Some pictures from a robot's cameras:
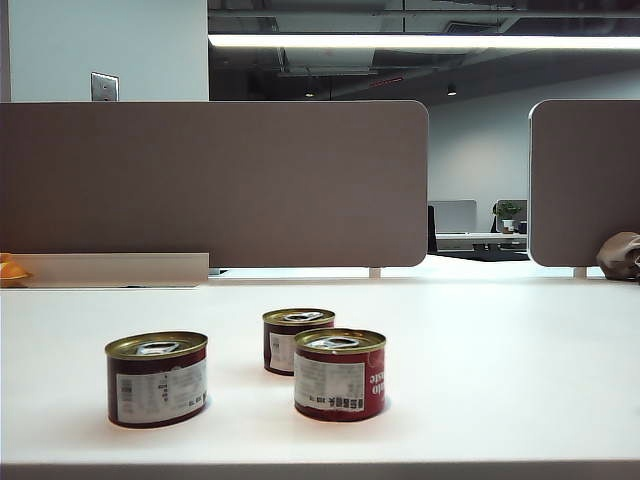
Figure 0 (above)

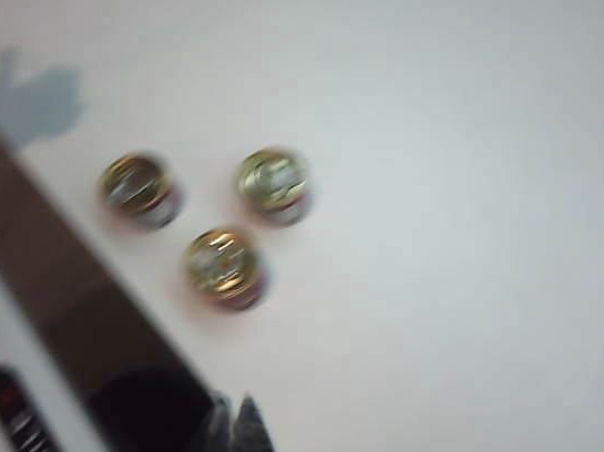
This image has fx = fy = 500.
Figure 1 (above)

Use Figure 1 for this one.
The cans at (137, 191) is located 12.6 inches from the end effector's fingertips.
